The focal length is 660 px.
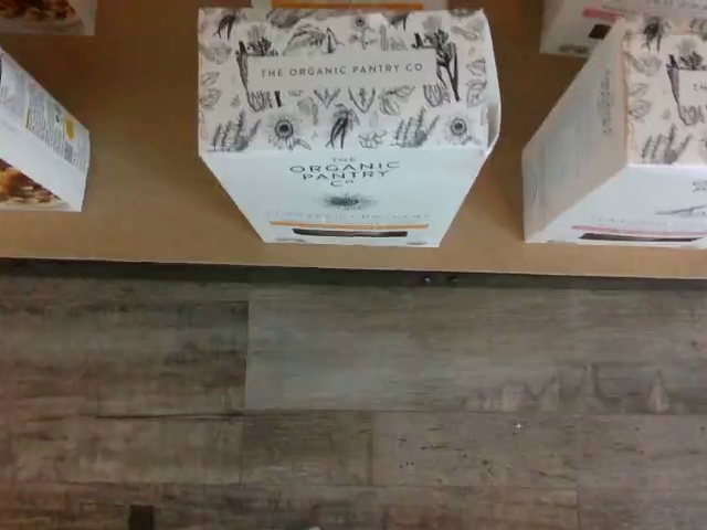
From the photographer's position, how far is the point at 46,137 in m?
0.40

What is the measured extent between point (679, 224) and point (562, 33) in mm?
159

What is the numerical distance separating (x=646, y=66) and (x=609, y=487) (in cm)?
32.9

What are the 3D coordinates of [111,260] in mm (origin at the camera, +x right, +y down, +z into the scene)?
(-169, -12, 450)

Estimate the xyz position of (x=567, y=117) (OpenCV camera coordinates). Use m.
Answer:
(0.108, -0.084, 0.353)

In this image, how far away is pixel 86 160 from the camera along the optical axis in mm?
452

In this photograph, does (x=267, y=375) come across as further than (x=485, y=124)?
Yes

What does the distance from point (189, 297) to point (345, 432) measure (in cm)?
15.9

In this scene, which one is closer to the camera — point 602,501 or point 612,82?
point 612,82

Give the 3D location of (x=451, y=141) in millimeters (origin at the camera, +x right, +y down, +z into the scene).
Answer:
(36, -55, 272)

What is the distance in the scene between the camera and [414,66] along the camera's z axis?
27.0 centimetres

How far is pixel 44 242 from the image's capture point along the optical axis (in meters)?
0.45

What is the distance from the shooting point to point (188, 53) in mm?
474

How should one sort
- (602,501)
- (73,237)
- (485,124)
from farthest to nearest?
(602,501) → (73,237) → (485,124)

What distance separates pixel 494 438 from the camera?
49.9 cm

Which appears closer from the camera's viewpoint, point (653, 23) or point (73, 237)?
point (653, 23)

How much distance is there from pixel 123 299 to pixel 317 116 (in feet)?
1.02

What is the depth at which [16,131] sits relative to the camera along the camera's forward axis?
35.9 centimetres

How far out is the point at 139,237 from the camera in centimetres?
45.2

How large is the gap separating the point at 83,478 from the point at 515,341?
339 millimetres

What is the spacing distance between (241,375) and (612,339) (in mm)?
284

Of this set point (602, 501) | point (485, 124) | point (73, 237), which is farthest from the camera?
point (602, 501)

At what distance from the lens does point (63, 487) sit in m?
0.49
